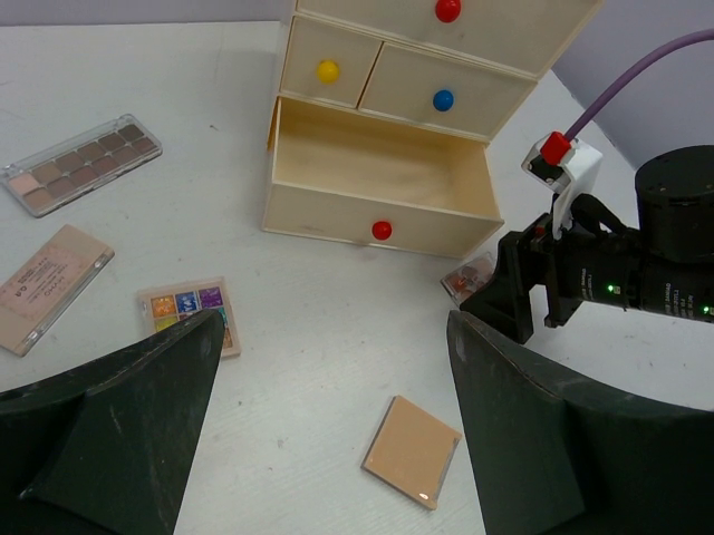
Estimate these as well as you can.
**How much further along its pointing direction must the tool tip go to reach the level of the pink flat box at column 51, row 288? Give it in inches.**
Approx. 4.7 inches.

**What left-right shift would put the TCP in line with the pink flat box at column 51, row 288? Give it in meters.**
Left 0.227 meters.

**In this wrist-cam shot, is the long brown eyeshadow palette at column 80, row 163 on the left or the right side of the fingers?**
Left.

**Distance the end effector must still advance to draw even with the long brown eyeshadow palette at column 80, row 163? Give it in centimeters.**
Approx. 24.7 centimeters.

